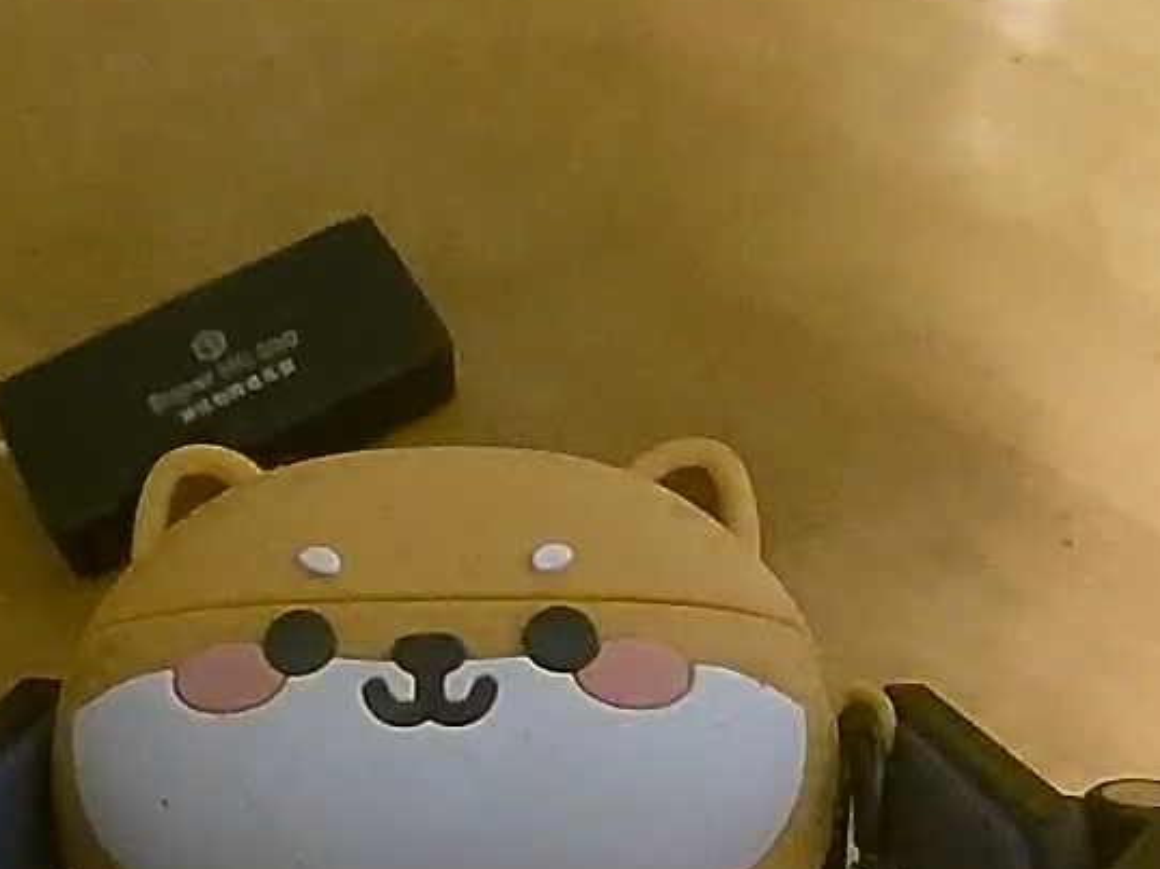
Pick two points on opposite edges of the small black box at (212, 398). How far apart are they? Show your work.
Physical size ≈ 6.9 cm
Opposite edges: (23, 491), (425, 295)
Size in the image = sqrt((425 - 23)^2 + (491 - 295)^2) = 447 px
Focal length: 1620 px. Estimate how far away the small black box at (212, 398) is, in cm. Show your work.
Depth = focal length * physical size / size in the image = 1620 * 6.9 / 447 = 25.0 cm
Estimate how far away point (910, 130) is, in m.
0.289
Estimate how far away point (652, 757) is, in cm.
11.4
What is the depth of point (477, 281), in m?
0.274
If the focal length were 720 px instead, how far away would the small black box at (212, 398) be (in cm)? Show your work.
Depth = focal length * physical size / size in the image = 720 * 6.9 / 447 = 11.1 cm
